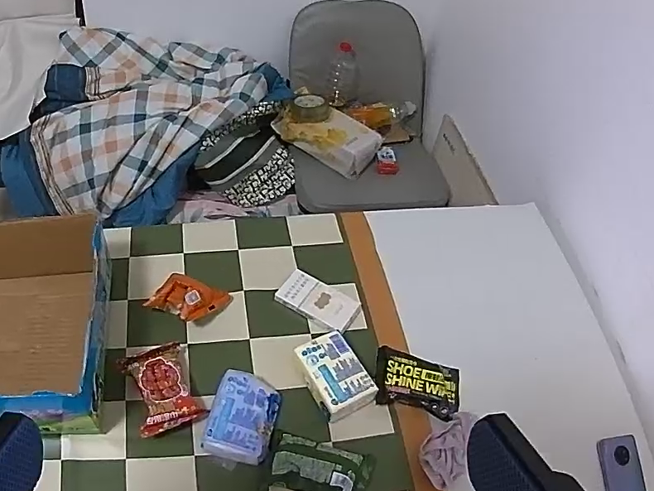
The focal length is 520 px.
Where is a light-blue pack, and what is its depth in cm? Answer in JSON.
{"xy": [242, 415], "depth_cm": 54.8}
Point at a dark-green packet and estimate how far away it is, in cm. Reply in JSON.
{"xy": [319, 471], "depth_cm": 51.5}
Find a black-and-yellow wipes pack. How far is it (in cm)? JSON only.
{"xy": [418, 382], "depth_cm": 62.1}
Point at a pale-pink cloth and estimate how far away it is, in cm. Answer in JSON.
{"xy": [445, 450], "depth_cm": 56.5}
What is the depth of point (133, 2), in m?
1.190
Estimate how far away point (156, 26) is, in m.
1.255
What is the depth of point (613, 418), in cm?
59.7
